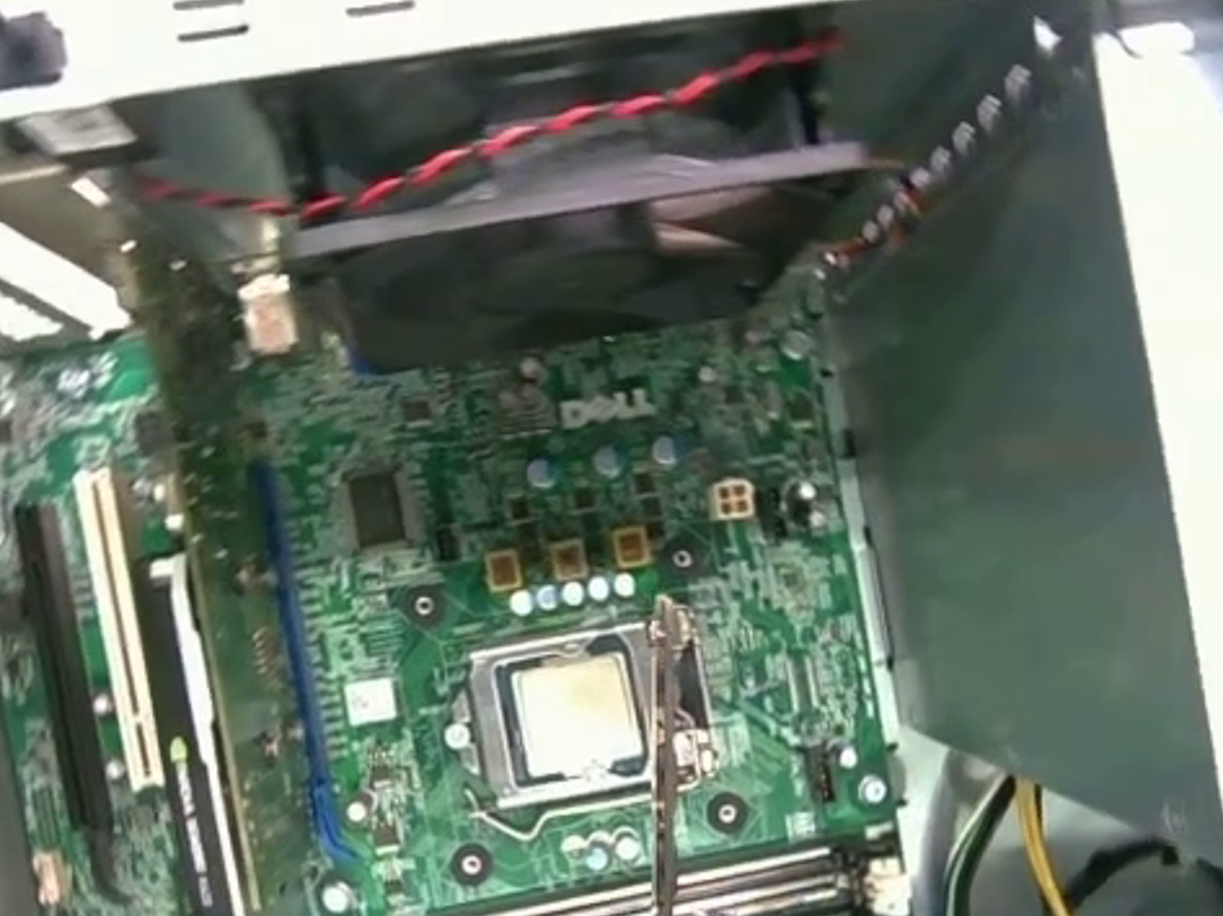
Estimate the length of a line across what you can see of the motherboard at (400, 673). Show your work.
True size ≈ 24.6 cm
Opposite edges: (6, 729), (869, 608)
Apparent size = √((869 - 6)² + (729 - 608)²) = 871 px
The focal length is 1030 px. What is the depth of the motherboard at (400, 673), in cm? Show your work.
Depth = focal length × true size / apparent size = 1030 × 24.6 / 871 = 29.1 cm
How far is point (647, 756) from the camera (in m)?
0.290
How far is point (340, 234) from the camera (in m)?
0.148
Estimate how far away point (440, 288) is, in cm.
19.1
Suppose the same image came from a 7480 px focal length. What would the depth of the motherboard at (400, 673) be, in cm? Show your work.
Depth = focal length × true size / apparent size = 7480 × 24.6 / 871 = 211.3 cm
